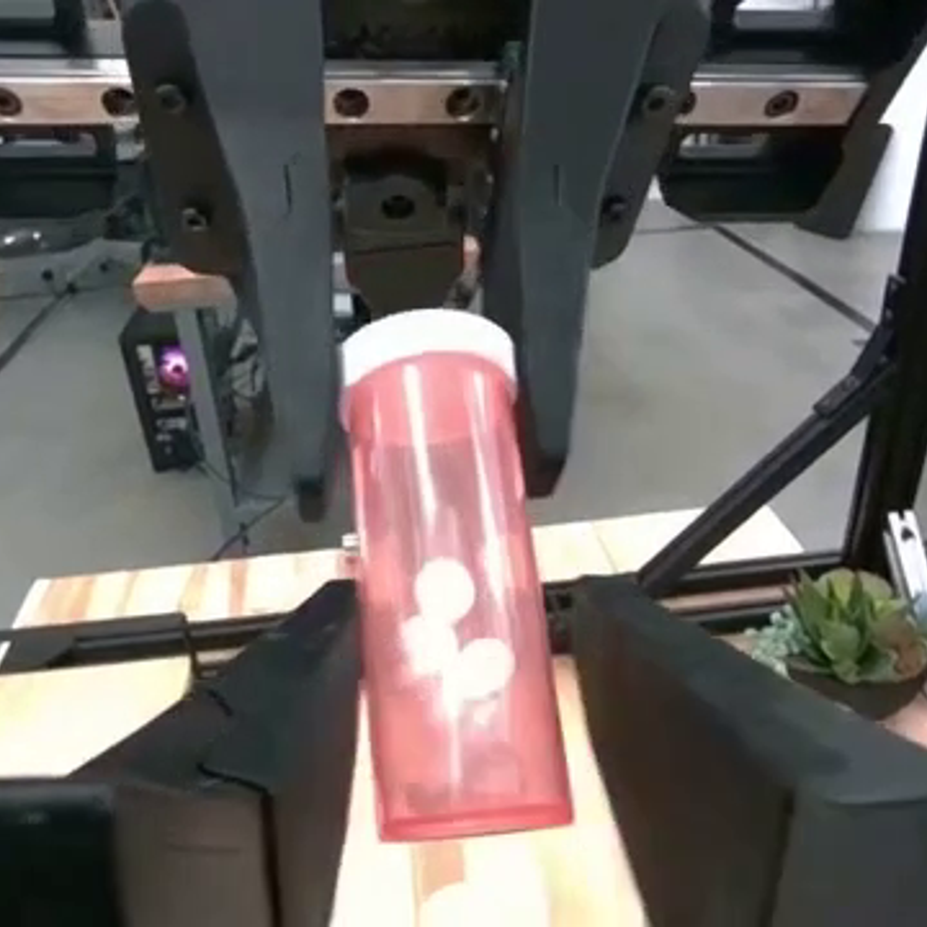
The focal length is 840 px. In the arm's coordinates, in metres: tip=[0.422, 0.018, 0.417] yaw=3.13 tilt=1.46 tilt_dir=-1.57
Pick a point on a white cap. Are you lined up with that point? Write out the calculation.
White cap: at (418, 333)
Going straight down, the gripper lands at: (466, 618)
Gap right in the picture ≈ -0.003 m
Gap up in the picture ≈ 0.019 m
Picture right, in the arm's axes = (cos(yaw), sin(yaw)) = (cos(3.13), sin(3.13)) = (-1.000, 0.012)
Picture up, in the arm's axes = (-sin(yaw), cos(yaw)) = (-0.012, -1.000)
Move = gap right × picture right + gap up × picture up = -0.003 × (-1.000, 0.012) + 0.019 × (-0.012, -1.000) = (0.003, -0.019) m
New position = tip + move = (0.422, 0.018) + (0.003, -0.019) = (0.425, -0.001) m
Distance to move = √(0.003² + (-0.019)²) = 0.019 m
Lined up (within 0.02 m)? 0.019 < 0.02, so yes
